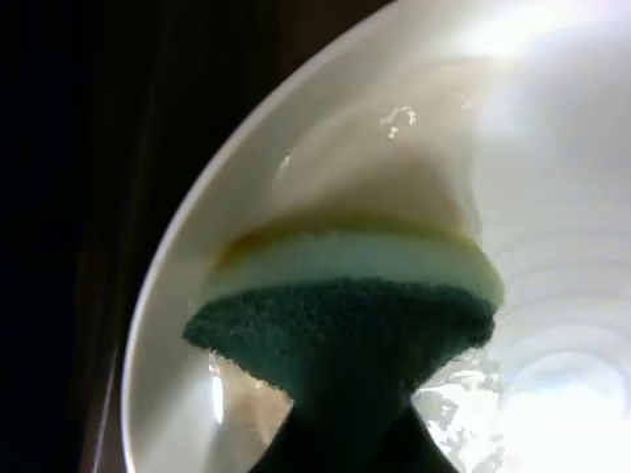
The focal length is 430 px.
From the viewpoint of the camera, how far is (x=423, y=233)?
81mm

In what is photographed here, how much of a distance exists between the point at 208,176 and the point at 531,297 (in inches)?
2.76

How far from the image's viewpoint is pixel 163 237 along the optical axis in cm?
8.4

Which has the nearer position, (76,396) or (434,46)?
(434,46)

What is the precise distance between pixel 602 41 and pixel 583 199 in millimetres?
29

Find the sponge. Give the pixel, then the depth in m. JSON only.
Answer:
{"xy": [352, 298], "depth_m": 0.070}

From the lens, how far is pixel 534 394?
0.308 feet

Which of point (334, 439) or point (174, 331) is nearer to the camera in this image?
point (334, 439)

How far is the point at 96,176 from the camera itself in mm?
89

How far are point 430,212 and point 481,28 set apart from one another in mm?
34

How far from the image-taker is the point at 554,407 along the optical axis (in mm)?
94

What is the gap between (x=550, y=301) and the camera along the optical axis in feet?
0.285

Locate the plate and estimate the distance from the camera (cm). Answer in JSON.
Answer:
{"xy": [619, 197], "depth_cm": 7.9}

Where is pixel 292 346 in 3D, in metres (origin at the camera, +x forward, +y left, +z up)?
(0.073, 0.004, -0.019)

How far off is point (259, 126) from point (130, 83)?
2.8cm

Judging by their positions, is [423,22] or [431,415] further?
[431,415]

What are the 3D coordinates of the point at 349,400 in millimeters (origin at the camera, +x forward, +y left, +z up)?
(70, -6, -27)

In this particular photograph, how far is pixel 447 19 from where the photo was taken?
0.076 meters

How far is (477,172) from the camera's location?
7.9 cm
